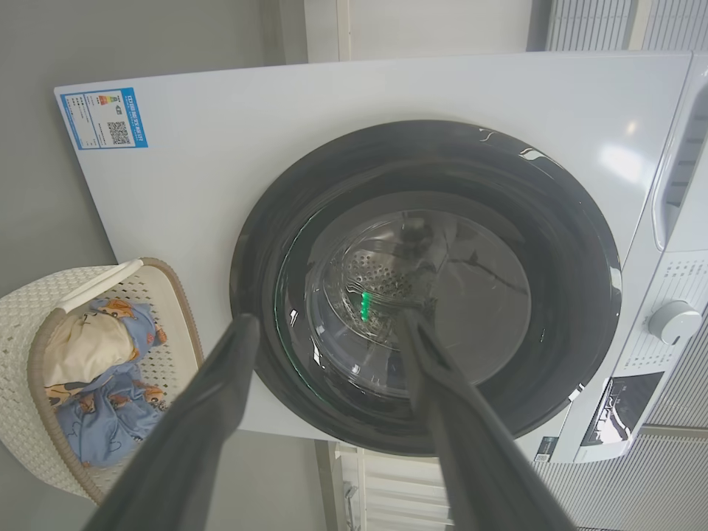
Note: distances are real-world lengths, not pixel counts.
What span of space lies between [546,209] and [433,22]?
1.055 m

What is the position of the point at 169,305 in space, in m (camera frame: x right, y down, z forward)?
(-0.271, 0.060, 0.518)

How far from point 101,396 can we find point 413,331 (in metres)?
0.554

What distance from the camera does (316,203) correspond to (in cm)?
42.6

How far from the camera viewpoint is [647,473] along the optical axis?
175.6 centimetres

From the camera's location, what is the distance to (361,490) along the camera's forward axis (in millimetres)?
2077

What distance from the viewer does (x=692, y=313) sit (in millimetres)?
445

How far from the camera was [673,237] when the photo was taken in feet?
1.382

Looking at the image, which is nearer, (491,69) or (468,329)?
(491,69)

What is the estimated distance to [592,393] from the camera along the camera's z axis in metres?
0.529

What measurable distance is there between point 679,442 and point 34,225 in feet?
7.967

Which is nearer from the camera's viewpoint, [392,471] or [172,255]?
[172,255]

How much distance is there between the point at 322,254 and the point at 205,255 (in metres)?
0.170

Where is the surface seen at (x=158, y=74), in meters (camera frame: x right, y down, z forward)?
(-0.361, -0.356, 0.662)

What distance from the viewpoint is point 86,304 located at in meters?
0.478

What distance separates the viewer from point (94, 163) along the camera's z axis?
0.468 m

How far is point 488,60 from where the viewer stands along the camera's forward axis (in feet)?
1.192

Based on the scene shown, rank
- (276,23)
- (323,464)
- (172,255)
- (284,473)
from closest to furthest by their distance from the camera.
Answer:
(172,255) < (276,23) < (284,473) < (323,464)

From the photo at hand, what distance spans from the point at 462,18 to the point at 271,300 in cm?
115.4

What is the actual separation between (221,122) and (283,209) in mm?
124

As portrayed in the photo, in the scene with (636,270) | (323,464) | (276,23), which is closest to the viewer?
(636,270)

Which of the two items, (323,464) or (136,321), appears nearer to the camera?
(136,321)

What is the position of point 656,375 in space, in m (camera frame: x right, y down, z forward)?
(0.430, 0.157, 0.510)
